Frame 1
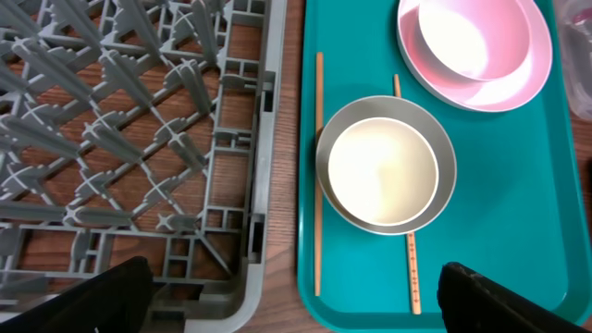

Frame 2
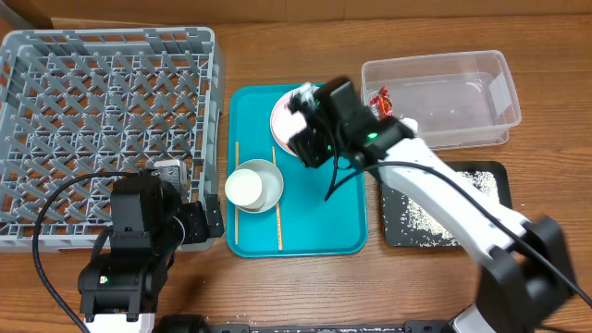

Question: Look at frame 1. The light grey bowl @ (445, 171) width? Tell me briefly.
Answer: Roughly 4.7 inches.

